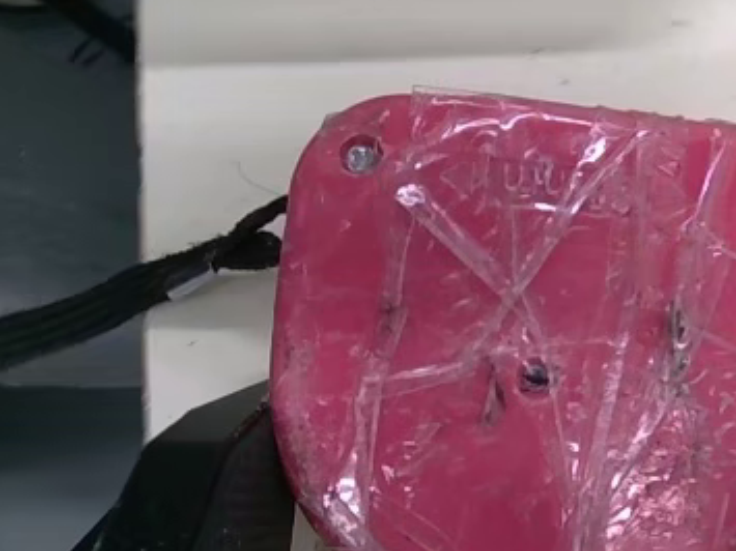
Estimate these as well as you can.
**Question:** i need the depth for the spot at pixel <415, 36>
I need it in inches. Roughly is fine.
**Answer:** approximately 5 in

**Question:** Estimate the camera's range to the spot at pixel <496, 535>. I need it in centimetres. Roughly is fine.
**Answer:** approximately 8 cm

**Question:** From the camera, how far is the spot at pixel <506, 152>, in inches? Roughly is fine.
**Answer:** approximately 3 in

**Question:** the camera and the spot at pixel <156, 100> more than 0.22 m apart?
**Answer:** no

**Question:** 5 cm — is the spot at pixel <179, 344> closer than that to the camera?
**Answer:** no

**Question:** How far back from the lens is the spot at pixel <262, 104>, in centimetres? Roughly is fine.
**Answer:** approximately 11 cm

